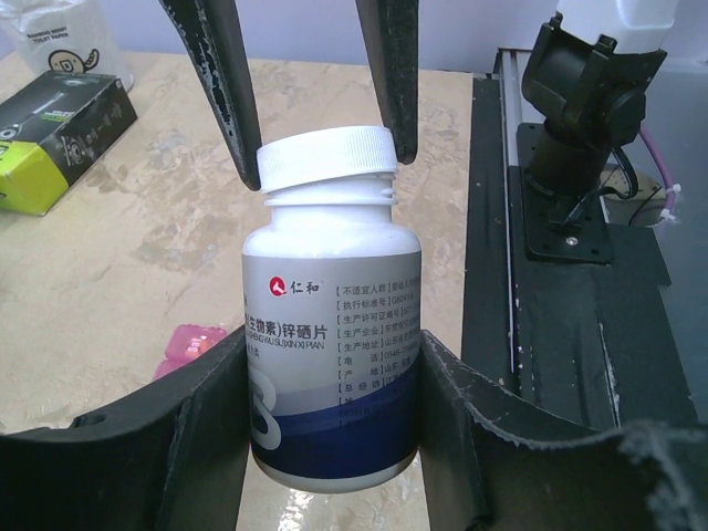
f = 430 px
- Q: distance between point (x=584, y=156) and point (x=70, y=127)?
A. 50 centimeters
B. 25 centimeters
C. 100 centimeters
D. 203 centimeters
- A.
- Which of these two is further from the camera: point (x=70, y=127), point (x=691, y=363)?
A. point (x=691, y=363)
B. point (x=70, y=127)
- B.
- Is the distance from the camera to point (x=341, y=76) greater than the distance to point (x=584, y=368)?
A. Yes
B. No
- A.
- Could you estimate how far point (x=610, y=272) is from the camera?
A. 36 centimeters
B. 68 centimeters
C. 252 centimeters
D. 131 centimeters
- A.
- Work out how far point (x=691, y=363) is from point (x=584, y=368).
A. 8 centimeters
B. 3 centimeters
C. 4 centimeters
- A.
